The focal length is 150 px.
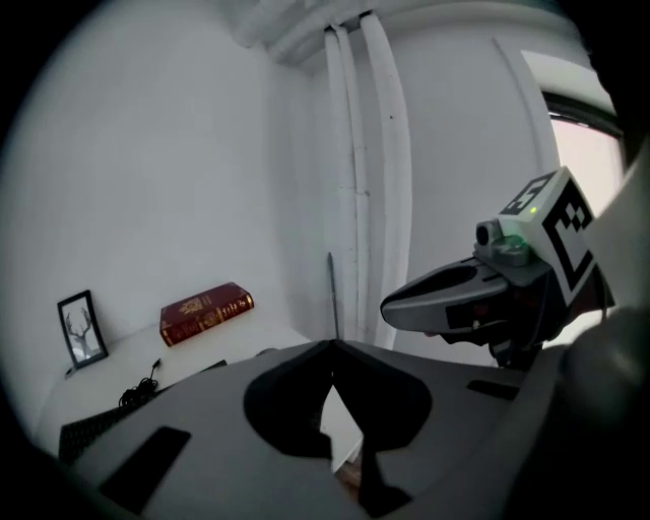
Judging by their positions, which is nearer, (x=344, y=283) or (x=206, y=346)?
(x=206, y=346)

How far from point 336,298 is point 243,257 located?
2.146 ft

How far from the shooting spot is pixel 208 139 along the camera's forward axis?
37.4cm

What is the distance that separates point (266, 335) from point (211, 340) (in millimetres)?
144

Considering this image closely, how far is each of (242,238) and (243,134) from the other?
1.388 feet

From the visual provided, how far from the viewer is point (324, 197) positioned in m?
0.847

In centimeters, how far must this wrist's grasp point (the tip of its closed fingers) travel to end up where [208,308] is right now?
42.3

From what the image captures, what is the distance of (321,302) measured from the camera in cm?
98.6

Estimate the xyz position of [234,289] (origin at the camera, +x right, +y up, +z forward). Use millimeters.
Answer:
(-310, -95, 467)

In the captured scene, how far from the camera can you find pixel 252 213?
1.862ft

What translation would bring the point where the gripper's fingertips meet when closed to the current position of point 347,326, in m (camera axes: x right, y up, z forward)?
(0.099, -0.271, 0.619)

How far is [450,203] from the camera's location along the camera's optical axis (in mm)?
464

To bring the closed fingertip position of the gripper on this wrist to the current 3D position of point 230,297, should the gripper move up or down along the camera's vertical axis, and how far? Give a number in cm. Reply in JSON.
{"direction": "down", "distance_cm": 5.5}

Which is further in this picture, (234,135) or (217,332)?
(234,135)

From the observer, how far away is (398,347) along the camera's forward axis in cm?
80.0

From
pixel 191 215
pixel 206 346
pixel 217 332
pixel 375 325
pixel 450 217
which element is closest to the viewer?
pixel 206 346

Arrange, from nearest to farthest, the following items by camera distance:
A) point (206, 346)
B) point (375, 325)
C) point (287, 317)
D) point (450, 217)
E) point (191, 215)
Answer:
point (206, 346) → point (191, 215) → point (450, 217) → point (375, 325) → point (287, 317)

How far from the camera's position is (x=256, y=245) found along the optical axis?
23.73 inches

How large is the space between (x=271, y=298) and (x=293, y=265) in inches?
7.57

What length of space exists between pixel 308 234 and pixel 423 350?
91.0cm

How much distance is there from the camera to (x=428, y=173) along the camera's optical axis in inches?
18.81

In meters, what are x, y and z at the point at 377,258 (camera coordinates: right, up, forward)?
(0.182, 0.011, 0.532)

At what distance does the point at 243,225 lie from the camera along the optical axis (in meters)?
0.549

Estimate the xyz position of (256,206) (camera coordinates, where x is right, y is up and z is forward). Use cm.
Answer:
(-28.6, 22.5, 57.6)

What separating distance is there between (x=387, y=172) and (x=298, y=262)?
577 millimetres

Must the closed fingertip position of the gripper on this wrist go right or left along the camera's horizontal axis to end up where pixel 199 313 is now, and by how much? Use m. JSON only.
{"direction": "left", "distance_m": 0.346}

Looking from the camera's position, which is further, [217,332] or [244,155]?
[244,155]
